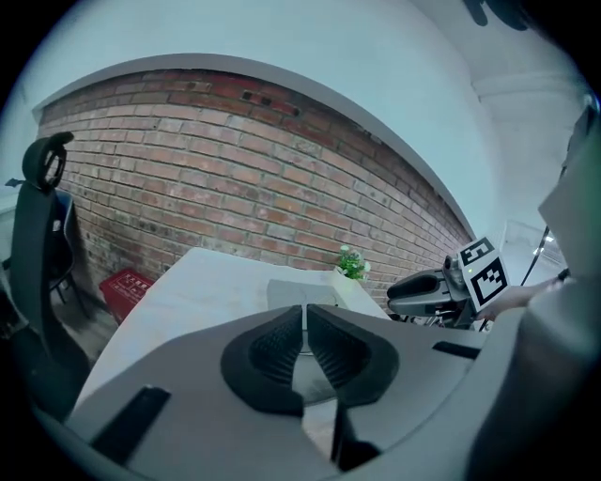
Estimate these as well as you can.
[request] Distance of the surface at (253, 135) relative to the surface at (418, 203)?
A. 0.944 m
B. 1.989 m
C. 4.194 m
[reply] A.
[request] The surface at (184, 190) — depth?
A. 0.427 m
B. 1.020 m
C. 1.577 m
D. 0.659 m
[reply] A.
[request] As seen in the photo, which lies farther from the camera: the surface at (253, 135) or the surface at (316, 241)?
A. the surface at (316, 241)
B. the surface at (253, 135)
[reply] A.
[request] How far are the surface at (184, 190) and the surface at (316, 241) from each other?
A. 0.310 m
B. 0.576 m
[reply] B.
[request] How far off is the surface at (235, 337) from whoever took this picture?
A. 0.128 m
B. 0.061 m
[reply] B.
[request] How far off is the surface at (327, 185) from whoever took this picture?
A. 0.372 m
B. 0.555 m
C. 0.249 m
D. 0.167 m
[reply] B.
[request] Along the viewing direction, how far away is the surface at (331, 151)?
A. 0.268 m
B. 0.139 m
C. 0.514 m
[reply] C.
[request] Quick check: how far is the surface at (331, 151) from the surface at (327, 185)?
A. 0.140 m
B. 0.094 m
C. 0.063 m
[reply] A.
